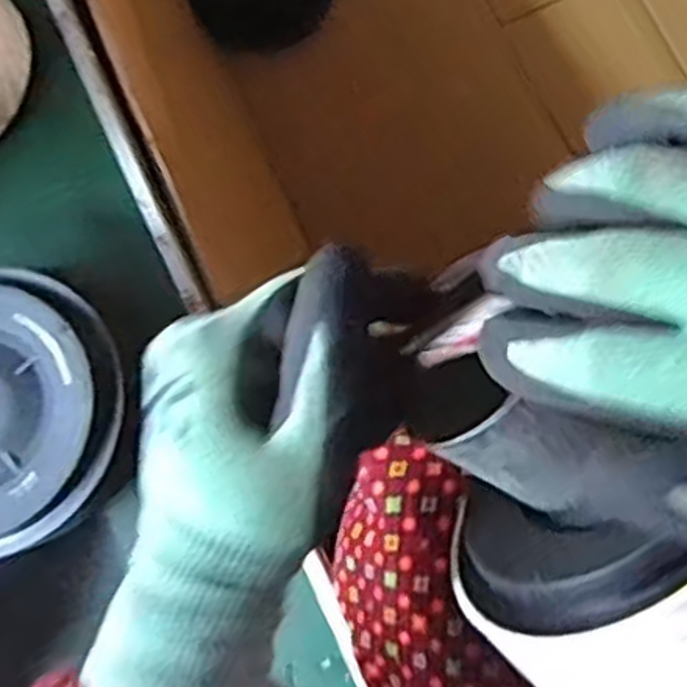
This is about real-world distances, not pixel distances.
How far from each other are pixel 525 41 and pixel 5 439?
67.9 centimetres

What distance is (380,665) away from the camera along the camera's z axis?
43.9 cm

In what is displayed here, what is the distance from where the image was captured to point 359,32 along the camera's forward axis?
3.261 feet

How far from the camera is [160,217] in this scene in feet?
1.959

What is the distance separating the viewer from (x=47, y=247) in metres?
0.595

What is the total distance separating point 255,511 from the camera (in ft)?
1.026

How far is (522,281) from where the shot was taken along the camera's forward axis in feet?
0.823

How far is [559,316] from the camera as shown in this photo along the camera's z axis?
0.239 metres

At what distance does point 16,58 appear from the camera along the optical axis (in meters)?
0.606

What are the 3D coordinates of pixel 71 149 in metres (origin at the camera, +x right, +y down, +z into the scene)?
(-0.171, -0.131, 0.618)

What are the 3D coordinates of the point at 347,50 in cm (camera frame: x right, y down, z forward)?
(0.3, -33.2, 99.3)

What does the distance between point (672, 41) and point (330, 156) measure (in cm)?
41.2

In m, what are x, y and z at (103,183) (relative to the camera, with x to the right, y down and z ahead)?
(-0.147, -0.106, 0.603)

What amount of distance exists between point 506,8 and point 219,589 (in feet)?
2.655

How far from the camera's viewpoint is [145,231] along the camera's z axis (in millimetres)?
593

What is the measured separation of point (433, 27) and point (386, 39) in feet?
0.182
